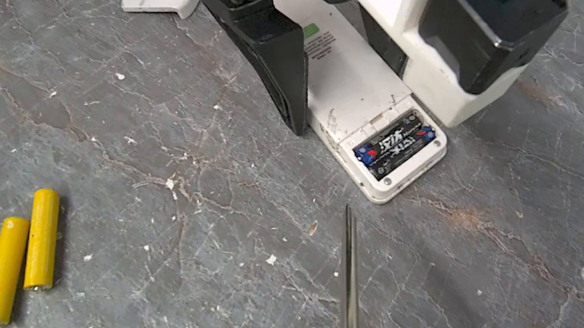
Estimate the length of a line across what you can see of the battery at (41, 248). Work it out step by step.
Physical size ≈ 4.3 cm
Edge pixels: (37, 289), (48, 189)
Size in the image = √((48 - 37)² + (289 - 189)²) = 101 px
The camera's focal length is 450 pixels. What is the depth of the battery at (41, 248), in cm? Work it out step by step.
Distance = focal length × physical size / size in the image = 450 × 4.3 / 101 = 19.2 cm
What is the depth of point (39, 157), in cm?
22.8
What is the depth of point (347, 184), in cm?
24.2
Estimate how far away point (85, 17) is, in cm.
27.2
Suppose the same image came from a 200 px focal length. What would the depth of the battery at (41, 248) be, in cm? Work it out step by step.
Distance = focal length × physical size / size in the image = 200 × 4.3 / 101 = 8.5 cm
